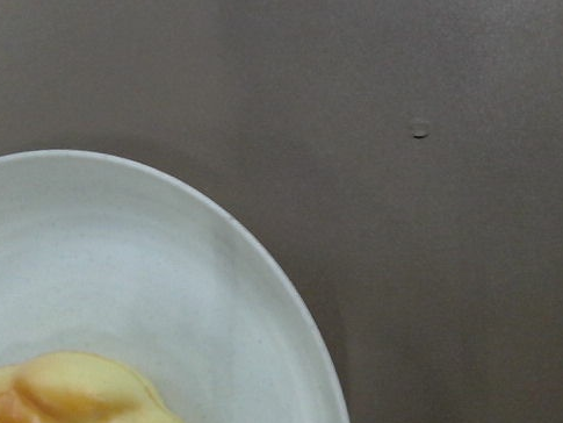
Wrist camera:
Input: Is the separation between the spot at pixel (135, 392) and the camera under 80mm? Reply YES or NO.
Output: NO.
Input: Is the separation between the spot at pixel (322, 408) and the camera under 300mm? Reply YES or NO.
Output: YES.
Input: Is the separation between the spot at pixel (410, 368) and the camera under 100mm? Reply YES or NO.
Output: NO.
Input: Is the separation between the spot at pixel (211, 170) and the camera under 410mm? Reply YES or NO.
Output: YES.
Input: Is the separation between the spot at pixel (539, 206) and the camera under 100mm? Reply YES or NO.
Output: NO.
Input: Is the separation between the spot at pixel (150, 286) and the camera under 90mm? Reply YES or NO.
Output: NO.
